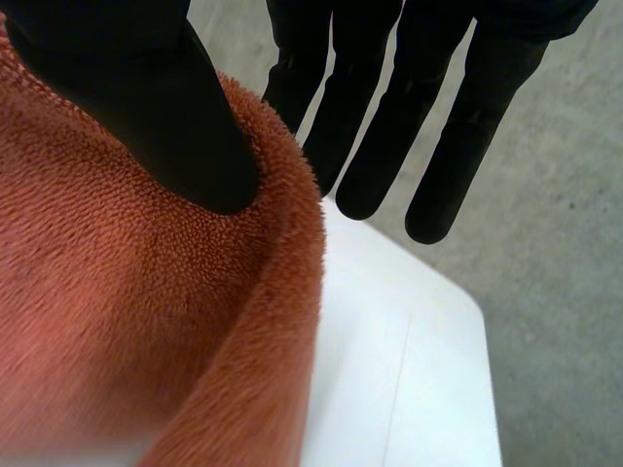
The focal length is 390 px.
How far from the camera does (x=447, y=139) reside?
124 millimetres

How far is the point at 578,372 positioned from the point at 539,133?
0.416 m

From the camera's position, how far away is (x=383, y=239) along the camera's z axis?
65.6 cm

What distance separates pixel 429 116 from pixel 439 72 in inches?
19.87

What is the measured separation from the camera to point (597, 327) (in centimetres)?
61.2

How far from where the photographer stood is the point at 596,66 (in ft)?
1.631

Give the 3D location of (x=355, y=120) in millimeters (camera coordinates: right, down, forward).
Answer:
(17, -40, 139)

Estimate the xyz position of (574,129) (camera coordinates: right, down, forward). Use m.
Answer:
(0.371, -0.140, 0.529)

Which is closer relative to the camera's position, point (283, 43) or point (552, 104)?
point (283, 43)

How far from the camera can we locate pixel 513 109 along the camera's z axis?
0.544 m

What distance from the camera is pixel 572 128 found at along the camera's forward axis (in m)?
0.529

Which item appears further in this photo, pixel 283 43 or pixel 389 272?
pixel 389 272

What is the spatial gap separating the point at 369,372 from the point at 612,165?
17.96 inches

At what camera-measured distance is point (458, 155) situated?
0.400 feet

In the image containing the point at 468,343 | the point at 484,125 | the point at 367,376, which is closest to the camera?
the point at 484,125

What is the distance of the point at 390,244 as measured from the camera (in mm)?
658

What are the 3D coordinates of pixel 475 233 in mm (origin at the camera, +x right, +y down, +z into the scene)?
(273, 4, 624)

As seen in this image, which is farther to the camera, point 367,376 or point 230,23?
point 230,23

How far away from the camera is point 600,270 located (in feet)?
1.908

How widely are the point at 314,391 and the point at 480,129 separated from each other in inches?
11.01

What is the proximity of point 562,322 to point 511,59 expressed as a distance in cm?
67.4

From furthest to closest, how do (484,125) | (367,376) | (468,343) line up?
(468,343)
(367,376)
(484,125)

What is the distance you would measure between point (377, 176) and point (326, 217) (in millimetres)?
477
